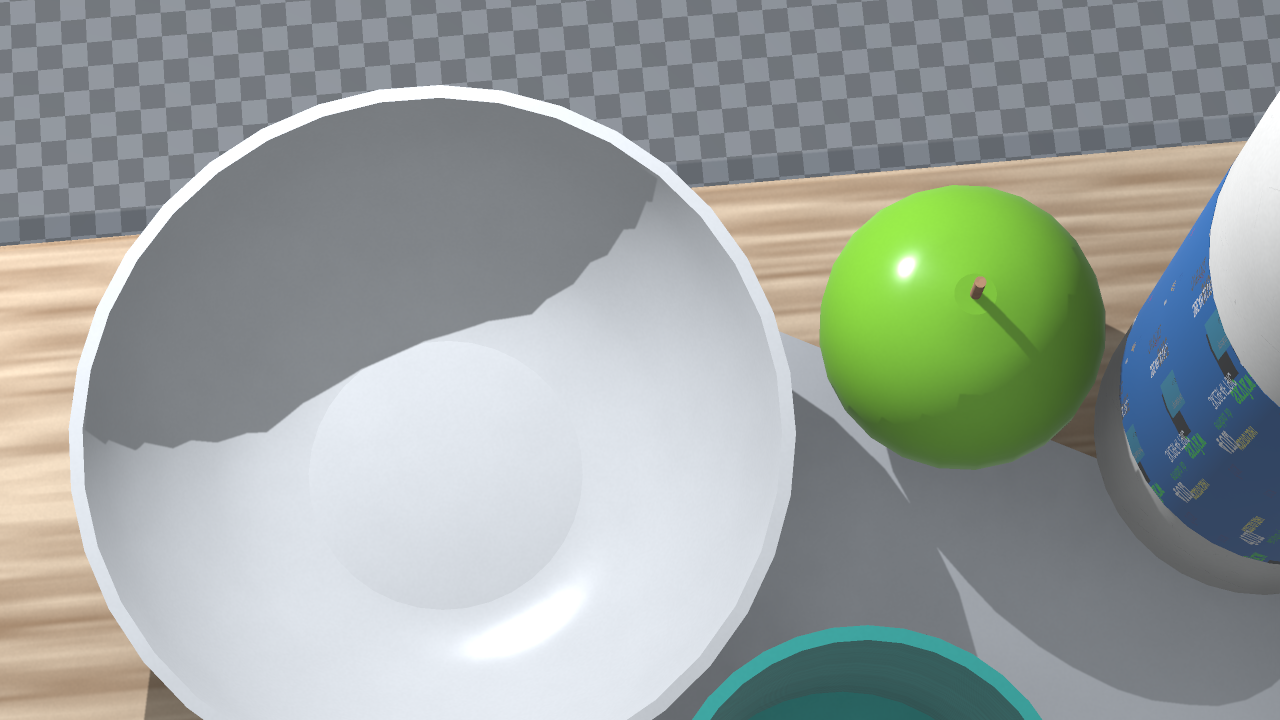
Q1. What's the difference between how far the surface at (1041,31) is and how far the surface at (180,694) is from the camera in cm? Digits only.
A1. 104.8

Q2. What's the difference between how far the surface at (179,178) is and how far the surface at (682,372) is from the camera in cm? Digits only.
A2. 97.9

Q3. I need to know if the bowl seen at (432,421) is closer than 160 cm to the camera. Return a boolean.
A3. True

